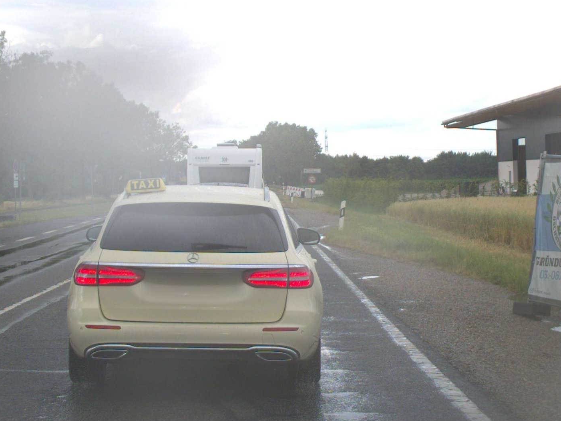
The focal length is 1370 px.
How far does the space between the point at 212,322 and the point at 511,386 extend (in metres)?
3.00

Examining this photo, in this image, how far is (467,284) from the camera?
2169 cm

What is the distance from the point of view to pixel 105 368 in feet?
29.3

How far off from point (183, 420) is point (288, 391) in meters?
0.71

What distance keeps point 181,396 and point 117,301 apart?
2.59ft

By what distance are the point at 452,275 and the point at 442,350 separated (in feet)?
34.6

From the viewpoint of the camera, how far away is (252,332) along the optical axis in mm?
8991

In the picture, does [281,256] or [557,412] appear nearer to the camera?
[281,256]

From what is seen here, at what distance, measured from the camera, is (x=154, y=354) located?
8.92 metres

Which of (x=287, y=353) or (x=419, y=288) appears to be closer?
(x=287, y=353)

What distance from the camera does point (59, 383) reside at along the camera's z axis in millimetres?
8899

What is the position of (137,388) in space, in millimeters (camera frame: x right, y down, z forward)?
(-931, 1148, 8906)

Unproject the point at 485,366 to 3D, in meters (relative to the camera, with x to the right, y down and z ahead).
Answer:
(1.77, 1.33, 11.84)

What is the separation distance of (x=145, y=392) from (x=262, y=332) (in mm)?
862

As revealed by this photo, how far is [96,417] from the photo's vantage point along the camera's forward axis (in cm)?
887

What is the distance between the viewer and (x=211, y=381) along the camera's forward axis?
29.4 ft

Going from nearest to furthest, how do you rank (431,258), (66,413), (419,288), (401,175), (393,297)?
(66,413) < (393,297) < (419,288) < (431,258) < (401,175)

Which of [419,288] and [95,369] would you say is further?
[419,288]

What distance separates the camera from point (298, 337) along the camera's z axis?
8983 millimetres

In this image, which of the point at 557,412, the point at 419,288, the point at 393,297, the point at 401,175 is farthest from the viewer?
the point at 401,175

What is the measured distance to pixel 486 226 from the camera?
135ft

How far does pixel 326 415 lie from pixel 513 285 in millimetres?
13024

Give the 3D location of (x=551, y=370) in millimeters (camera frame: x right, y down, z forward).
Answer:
(2281, 1340, 11625)
